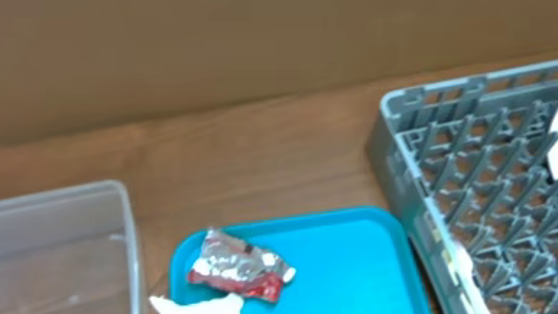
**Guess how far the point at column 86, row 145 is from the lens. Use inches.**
The camera sees the point at column 86, row 145 at a depth of 28.5 in.

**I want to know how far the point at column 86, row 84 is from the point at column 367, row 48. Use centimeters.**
The estimated distance from the point at column 367, row 48 to the point at column 86, row 84 is 40.7 cm.

